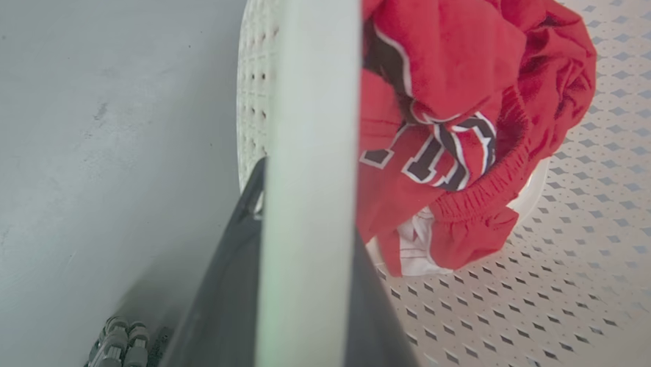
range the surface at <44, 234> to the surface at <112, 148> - 11.2 cm
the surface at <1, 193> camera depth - 32.5 cm
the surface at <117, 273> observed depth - 38.1 cm
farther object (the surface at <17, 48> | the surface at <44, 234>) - the surface at <44, 234>
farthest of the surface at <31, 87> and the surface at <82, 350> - the surface at <82, 350>
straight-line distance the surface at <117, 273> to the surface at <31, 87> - 20.9 cm
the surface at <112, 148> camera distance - 34.9 cm
